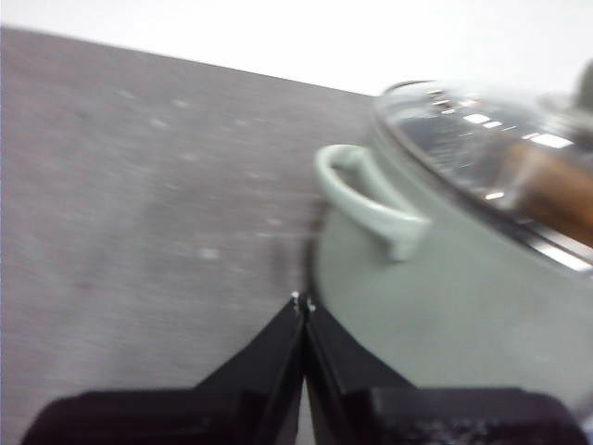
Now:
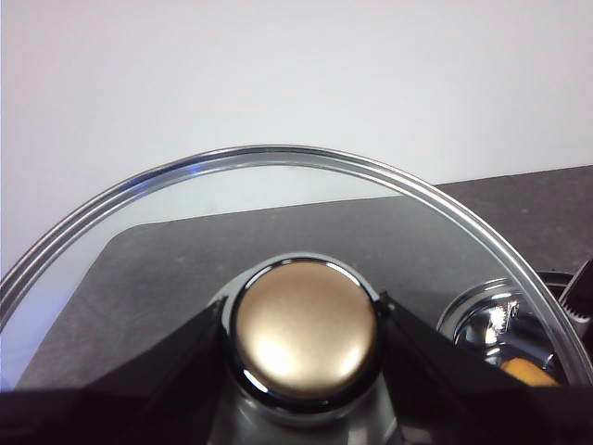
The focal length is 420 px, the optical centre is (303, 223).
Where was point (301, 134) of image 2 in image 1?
out of view
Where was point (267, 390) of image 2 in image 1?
moved
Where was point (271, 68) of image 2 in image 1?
out of view
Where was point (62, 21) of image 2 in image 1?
out of view
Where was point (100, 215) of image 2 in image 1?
moved
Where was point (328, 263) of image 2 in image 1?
moved
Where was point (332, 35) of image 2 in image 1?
out of view
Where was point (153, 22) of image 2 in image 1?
out of view
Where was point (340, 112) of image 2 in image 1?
out of view
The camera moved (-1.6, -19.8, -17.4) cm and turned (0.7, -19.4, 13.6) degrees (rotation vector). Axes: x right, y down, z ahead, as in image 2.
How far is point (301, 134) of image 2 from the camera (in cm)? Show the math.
In image 1: out of view, so can't triangulate
Estimated depth ≈ 82.2 cm
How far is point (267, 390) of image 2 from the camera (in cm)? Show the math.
In image 1: it moved, so can't triangulate
Estimated depth ≈ 9.7 cm
